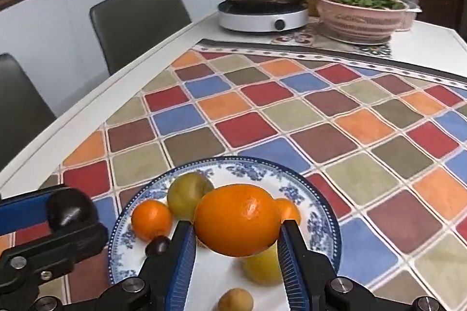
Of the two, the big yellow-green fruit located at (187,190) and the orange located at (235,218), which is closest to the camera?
The orange
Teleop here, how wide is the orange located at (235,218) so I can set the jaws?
1.4 in
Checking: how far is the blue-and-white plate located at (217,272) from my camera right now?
9.8 in
